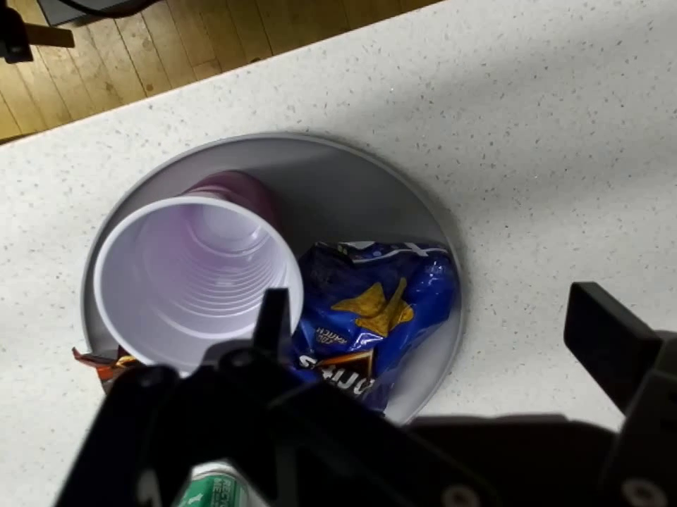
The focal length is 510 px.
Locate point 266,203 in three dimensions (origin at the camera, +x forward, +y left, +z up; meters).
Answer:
(0.301, 0.042, 0.029)

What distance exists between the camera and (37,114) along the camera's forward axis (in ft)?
3.751

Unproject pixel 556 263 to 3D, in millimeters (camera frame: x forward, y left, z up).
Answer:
(381, -160, -7)

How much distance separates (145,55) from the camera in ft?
3.642

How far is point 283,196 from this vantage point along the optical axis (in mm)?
338

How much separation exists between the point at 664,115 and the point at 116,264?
13.83 inches

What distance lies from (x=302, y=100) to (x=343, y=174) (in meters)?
0.053

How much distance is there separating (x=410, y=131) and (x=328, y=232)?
8.6 centimetres

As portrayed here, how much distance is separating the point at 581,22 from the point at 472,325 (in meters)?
0.218

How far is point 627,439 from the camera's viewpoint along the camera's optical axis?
79mm

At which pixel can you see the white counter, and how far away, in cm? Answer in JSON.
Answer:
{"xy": [546, 141], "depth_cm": 34.4}

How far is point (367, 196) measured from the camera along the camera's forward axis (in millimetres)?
340

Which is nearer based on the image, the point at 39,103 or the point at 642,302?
the point at 642,302

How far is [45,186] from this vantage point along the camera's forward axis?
328mm

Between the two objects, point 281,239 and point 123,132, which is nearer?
point 281,239

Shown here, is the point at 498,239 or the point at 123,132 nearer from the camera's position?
the point at 123,132

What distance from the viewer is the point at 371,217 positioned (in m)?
0.348

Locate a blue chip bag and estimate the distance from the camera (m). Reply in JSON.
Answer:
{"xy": [376, 310], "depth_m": 0.318}

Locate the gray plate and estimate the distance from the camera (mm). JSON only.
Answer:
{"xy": [356, 196], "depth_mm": 340}

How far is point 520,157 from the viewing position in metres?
0.347
